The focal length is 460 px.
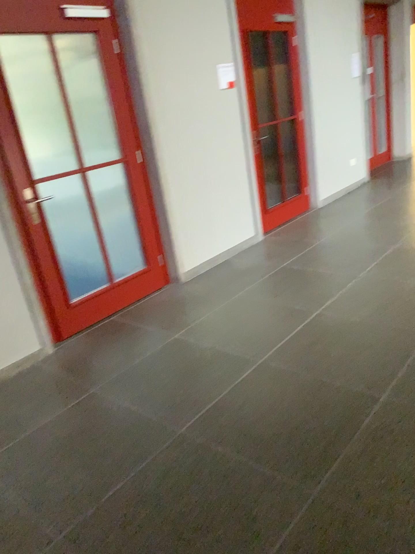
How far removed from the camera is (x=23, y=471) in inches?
81.3

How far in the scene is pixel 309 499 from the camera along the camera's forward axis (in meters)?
1.69

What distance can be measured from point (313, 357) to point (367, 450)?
2.51 feet

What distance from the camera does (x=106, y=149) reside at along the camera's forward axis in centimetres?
369

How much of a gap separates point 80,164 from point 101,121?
0.53 metres

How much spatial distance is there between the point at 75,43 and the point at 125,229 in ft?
4.45

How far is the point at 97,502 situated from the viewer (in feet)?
6.00

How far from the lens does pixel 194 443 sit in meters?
2.07

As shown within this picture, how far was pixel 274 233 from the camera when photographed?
4.90 metres

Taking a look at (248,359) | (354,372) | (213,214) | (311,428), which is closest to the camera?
(311,428)

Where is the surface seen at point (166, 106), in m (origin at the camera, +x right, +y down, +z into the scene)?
(-0.33, -1.34, 3.72)

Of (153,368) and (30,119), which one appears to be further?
(30,119)

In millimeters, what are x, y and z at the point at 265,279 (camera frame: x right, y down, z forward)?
(491, 68, 3787)

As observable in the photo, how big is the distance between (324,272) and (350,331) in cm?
100

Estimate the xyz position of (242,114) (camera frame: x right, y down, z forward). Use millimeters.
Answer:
(348, -1525, 4480)

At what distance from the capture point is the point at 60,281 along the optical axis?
3.19 metres

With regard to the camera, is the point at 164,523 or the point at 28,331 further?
the point at 28,331

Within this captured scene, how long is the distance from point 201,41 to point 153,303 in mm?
2269

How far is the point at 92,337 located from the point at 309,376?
1.61 meters

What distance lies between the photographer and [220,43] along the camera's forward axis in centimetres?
414

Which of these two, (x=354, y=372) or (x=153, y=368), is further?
(x=153, y=368)

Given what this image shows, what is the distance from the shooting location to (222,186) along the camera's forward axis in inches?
173

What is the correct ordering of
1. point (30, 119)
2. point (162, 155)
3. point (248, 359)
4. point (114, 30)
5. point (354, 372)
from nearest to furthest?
point (354, 372), point (248, 359), point (30, 119), point (114, 30), point (162, 155)
